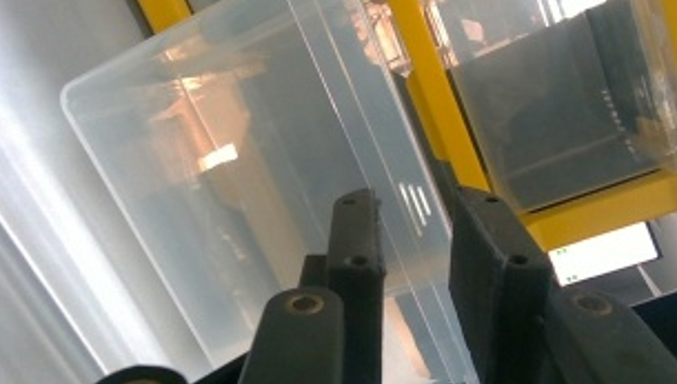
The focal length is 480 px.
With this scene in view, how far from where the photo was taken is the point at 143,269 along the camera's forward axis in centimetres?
17.6

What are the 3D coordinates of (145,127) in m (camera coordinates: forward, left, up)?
(0.152, 0.059, 0.020)

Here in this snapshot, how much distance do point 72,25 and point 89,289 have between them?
10.1cm

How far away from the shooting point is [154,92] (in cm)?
14.6

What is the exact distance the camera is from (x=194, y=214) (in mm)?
163

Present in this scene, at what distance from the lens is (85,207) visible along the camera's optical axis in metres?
0.162

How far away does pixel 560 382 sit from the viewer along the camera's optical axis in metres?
0.068

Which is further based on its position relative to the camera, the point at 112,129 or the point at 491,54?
the point at 491,54

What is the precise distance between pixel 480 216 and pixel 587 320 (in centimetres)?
3.1

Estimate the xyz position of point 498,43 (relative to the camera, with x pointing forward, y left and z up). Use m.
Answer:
(0.201, -0.068, 0.063)

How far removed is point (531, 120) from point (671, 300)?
1.354 meters

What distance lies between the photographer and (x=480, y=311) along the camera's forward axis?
0.083 m

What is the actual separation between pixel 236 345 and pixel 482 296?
11.7 cm

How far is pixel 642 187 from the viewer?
0.193 m

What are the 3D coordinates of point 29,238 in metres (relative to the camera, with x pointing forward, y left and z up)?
(0.142, 0.087, -0.013)

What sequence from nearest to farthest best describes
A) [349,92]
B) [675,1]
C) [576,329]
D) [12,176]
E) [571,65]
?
[576,329]
[349,92]
[12,176]
[675,1]
[571,65]

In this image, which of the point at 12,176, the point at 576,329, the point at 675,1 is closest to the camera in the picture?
the point at 576,329

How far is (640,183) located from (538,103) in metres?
0.055

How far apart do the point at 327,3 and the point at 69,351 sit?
0.389ft

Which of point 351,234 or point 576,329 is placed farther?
point 351,234

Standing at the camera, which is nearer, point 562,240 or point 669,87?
point 669,87

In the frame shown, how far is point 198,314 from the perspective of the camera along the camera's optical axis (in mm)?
173

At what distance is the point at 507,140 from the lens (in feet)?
0.685
